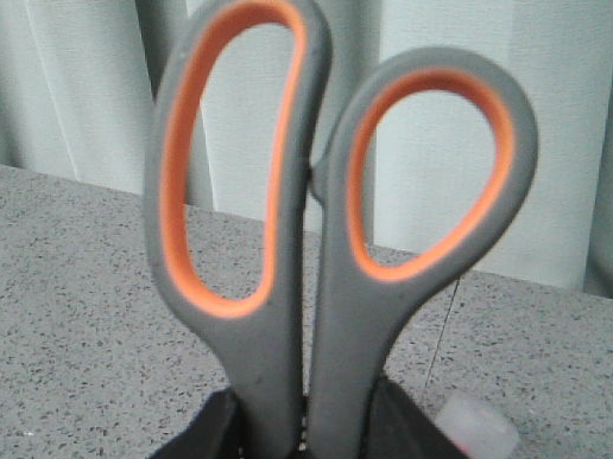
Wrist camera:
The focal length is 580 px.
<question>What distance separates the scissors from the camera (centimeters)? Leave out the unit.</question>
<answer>10.0</answer>
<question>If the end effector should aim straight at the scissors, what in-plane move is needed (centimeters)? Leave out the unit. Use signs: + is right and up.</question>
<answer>+1.0, +3.1</answer>
